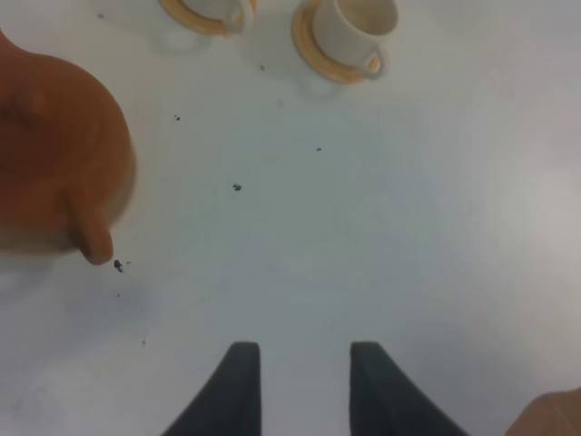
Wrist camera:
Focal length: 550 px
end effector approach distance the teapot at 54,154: 0.137 meters.
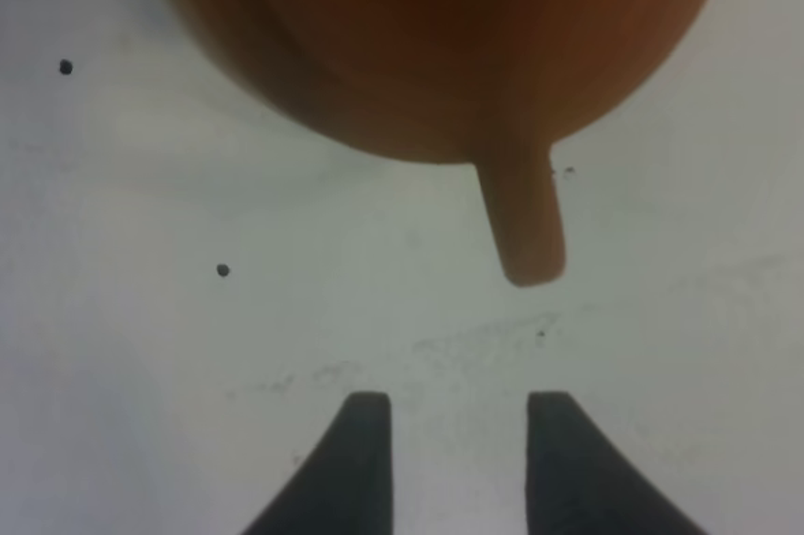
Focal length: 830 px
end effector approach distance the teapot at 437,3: 0.006 meters.
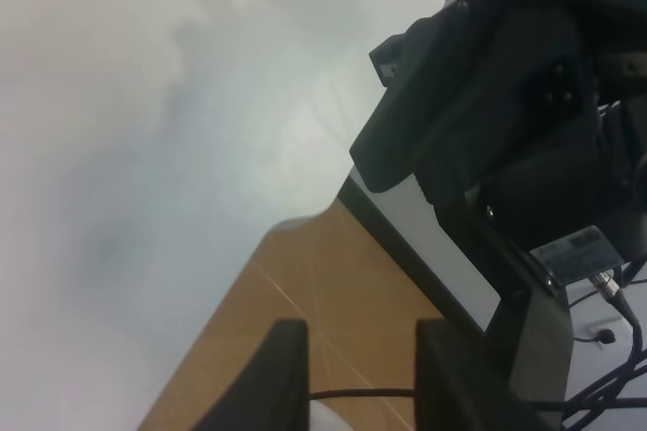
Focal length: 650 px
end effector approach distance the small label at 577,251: 0.284 meters.
